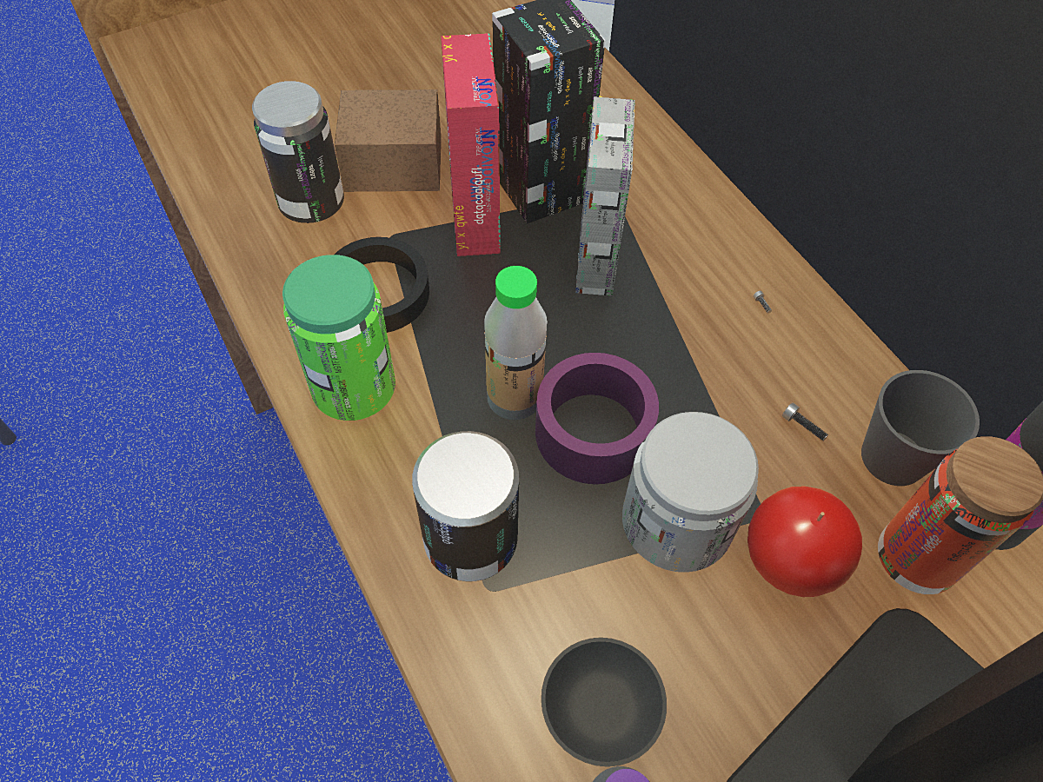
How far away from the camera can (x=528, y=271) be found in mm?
662

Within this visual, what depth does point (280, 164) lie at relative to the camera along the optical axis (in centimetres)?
82.4

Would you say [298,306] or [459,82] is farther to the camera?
[459,82]

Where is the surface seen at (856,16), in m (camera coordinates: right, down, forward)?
(0.371, -0.414, 1.001)

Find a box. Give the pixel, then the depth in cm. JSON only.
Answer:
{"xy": [473, 142], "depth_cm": 75.5}

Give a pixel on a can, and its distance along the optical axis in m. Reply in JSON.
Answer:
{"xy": [468, 504], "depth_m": 0.610}

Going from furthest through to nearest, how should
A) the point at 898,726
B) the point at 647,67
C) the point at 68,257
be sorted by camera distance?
the point at 68,257
the point at 647,67
the point at 898,726

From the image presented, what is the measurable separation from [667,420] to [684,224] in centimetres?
31.5

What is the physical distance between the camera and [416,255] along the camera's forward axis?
2.762 feet

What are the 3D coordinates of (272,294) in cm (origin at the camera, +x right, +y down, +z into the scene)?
(-23.3, -9.0, 84.5)

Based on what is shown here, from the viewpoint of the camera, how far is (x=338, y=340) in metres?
0.67

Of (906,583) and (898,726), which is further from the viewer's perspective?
(906,583)

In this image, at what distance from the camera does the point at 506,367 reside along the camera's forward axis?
0.71m

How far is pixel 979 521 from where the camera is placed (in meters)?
0.59

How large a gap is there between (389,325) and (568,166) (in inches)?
8.99

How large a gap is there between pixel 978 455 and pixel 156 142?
0.83 m

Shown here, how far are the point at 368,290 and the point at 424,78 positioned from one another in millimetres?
440

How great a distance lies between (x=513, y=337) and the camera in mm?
679

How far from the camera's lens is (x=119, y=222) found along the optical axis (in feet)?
6.58
